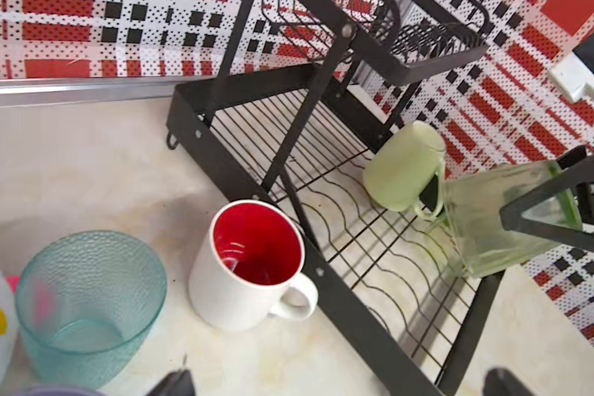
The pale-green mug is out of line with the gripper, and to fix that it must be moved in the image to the left.
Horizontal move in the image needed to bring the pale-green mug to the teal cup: left.
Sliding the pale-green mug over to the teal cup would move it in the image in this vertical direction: down.
